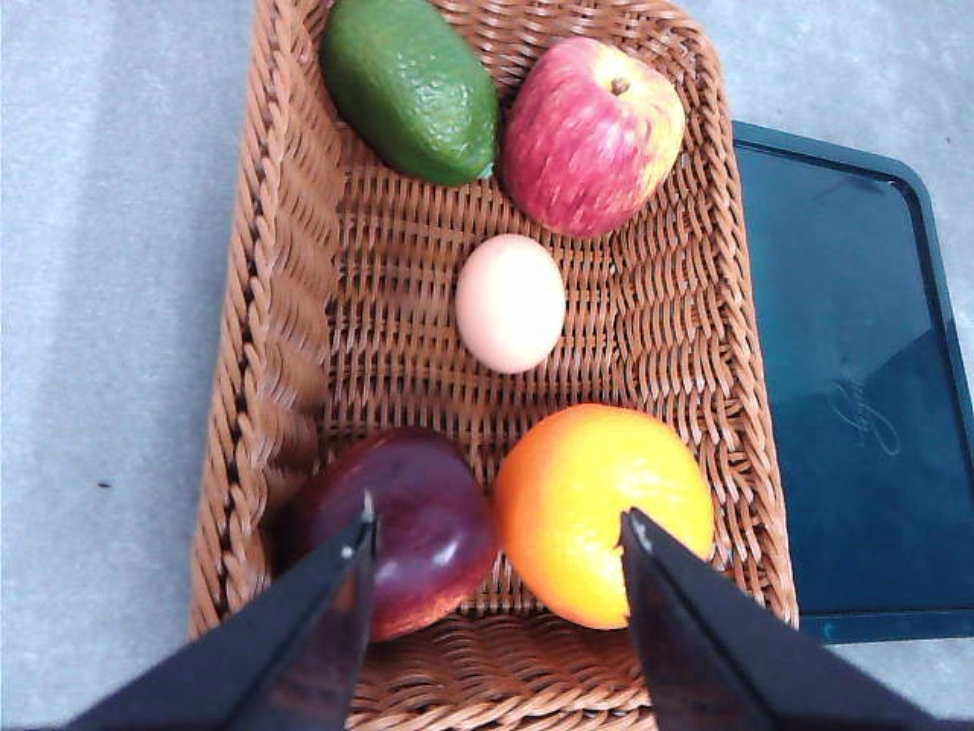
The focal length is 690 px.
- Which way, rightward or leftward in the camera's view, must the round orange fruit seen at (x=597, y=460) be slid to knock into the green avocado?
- Leftward
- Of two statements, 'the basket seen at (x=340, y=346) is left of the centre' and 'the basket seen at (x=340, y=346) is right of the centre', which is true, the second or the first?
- The first
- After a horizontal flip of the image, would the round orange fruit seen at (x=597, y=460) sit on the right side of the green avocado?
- No
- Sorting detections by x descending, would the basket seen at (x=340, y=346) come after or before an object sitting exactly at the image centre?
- After
